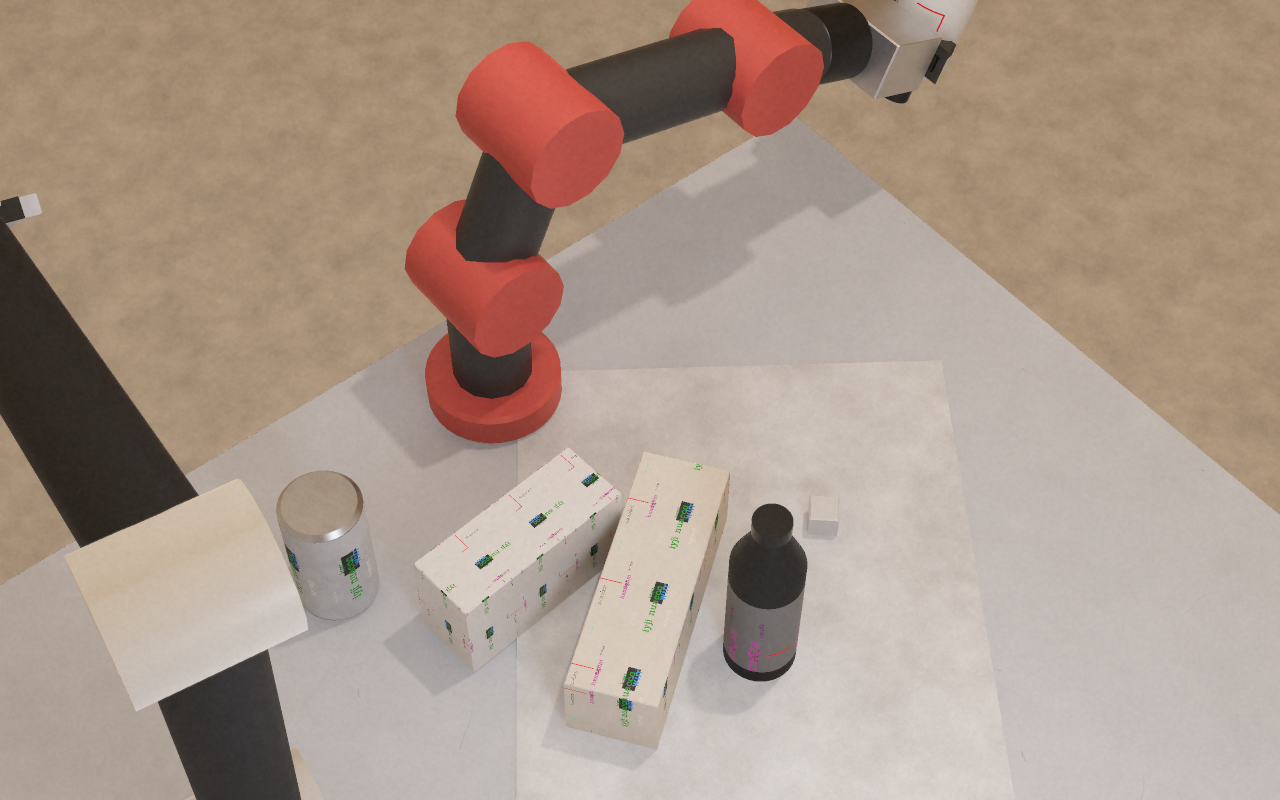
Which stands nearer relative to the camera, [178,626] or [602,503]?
[178,626]

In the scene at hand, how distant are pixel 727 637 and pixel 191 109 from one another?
2.015 metres

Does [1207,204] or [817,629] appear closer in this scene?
[817,629]

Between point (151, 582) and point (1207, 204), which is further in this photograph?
point (1207, 204)

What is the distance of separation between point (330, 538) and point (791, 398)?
44.2 centimetres

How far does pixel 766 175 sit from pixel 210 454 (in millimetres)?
1232

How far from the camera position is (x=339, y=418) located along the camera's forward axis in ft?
5.382

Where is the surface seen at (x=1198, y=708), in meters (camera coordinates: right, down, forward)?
(0.433, 0.239, 1.473)

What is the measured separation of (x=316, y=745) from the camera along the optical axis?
4.766ft

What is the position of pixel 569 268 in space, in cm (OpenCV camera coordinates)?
(-6.5, -12.1, 174.4)

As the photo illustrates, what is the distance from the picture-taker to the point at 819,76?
156.4cm

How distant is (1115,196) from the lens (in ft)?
10.051

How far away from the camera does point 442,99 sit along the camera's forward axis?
3196 millimetres

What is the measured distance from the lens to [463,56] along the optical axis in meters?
3.259

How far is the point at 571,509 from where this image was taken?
147.4cm

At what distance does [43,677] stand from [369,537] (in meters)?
0.280

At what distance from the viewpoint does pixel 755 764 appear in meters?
1.441
